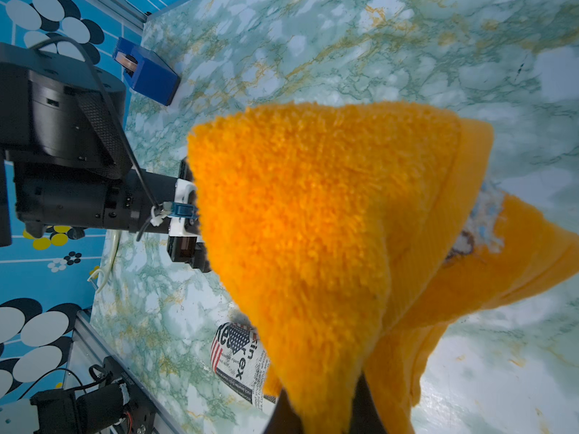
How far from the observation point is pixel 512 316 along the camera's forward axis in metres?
0.178

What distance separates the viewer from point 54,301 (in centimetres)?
63.9

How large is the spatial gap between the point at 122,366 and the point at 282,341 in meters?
0.614

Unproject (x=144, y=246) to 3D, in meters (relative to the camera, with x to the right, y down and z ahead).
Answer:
(-0.290, 0.055, 0.523)

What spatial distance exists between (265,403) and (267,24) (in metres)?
0.471

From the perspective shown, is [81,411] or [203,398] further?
[81,411]

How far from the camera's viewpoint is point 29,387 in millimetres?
634

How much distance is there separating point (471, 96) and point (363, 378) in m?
0.250

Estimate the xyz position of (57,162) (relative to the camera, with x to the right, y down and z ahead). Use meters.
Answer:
(-0.177, -0.039, 0.205)

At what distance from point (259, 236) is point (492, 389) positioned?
24.4 centimetres

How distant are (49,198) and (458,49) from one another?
1.249 feet

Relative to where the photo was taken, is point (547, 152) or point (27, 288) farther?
point (27, 288)

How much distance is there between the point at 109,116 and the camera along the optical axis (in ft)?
0.667

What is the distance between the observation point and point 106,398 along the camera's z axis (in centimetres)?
46.3

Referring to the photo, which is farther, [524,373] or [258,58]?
[258,58]

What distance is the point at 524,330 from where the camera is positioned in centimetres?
17.4

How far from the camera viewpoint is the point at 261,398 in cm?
26.3

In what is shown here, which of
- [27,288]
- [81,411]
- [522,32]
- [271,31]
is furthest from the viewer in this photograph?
[27,288]

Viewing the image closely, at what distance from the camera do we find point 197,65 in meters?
0.470

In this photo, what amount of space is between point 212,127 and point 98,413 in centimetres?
59.2

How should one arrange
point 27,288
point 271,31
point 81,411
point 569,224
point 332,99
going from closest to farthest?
point 569,224, point 332,99, point 271,31, point 81,411, point 27,288

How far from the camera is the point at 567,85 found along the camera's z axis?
0.552ft

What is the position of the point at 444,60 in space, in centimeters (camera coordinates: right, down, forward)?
(15.2, -14.3, 22.1)
